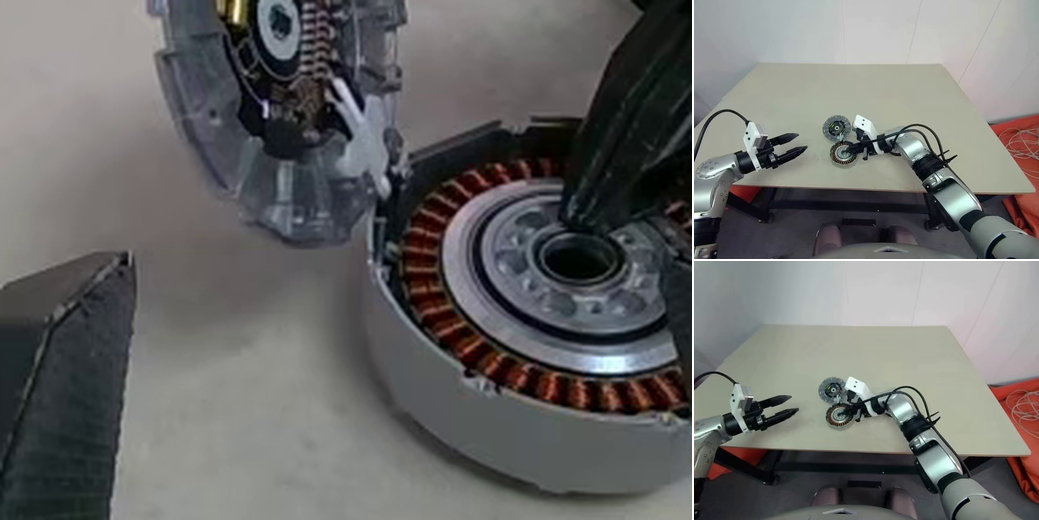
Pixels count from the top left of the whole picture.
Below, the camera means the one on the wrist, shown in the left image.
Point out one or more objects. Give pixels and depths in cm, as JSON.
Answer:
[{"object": "lid", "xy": [269, 44], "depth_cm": 16.9}]

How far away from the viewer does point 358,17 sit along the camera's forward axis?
186mm

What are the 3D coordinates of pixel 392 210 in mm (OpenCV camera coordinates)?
(9, -10, 202)

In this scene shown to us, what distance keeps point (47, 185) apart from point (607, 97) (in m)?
0.12

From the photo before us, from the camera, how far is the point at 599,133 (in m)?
0.21

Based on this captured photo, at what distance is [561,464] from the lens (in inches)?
6.96

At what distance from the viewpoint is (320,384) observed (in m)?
0.20

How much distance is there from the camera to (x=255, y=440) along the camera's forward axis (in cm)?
19.1

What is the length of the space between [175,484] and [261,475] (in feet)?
0.05

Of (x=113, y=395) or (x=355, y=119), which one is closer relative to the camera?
(x=113, y=395)

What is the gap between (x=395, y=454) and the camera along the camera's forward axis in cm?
19.1

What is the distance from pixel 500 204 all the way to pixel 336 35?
0.05 metres

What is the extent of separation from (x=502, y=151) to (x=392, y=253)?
0.106ft

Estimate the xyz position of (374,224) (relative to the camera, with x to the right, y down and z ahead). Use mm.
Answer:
(5, -7, 195)

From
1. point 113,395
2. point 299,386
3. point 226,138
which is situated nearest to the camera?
point 113,395

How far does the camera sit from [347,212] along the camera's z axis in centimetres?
18.3

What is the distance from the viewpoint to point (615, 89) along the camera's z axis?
8.22 inches

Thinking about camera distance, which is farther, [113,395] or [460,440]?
[460,440]
